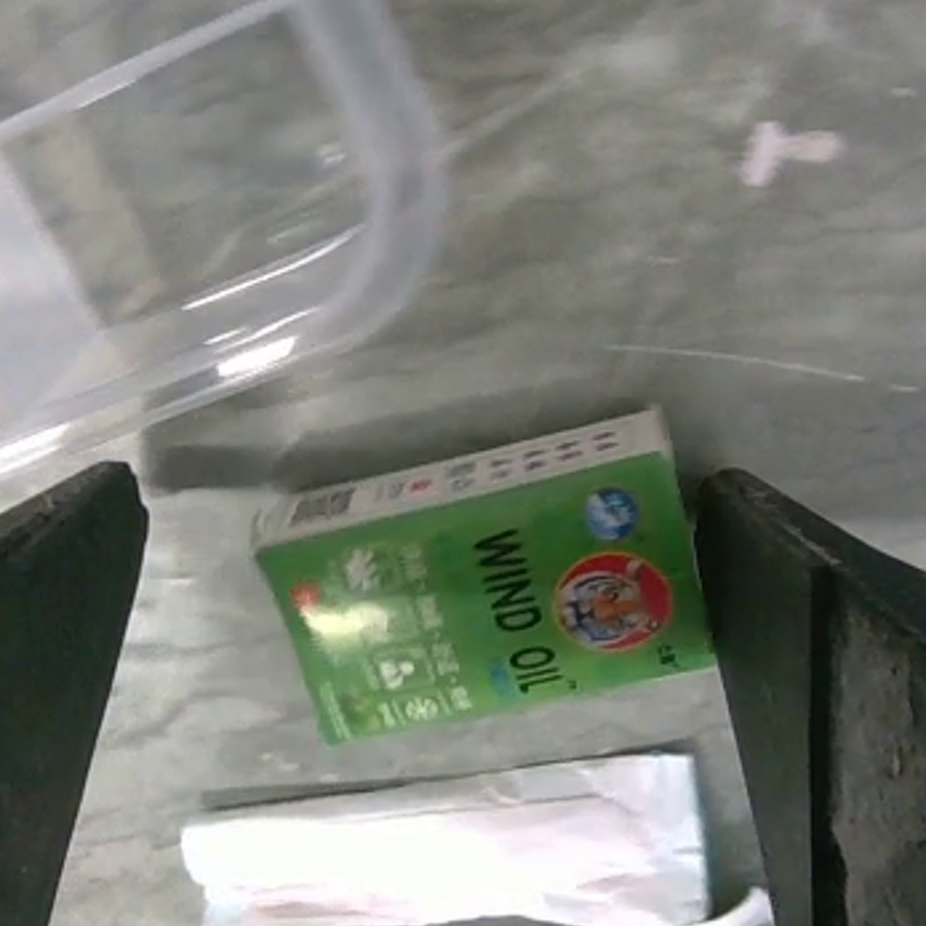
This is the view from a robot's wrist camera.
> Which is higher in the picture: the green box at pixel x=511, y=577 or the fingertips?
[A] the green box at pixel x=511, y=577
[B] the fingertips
B
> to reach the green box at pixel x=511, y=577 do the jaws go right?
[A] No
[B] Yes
B
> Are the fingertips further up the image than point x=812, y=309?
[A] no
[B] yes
A
